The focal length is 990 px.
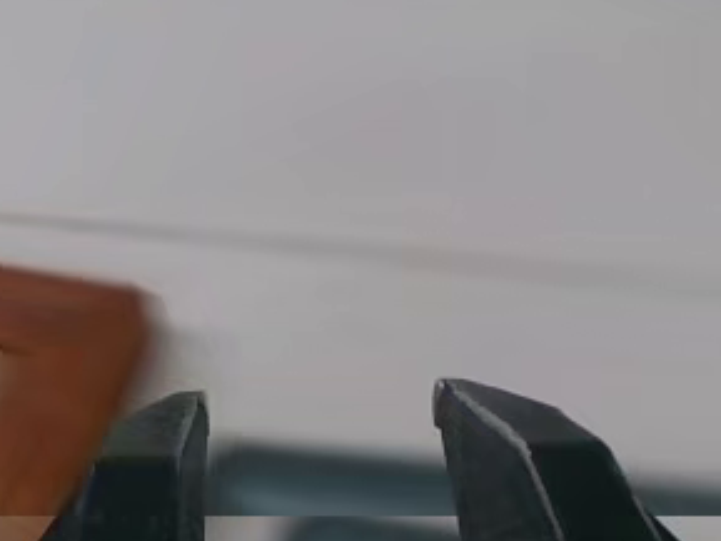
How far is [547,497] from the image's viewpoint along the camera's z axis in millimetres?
75

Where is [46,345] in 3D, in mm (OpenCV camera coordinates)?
(-53, 13, 161)

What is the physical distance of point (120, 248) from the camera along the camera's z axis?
0.199 metres

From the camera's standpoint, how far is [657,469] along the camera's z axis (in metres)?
0.169

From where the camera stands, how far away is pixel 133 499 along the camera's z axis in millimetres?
73

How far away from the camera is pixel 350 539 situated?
0.147 metres

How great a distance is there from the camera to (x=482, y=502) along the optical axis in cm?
8.8

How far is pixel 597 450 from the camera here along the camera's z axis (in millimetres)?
80

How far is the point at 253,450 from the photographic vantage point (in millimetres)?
165

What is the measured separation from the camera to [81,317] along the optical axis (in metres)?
0.165
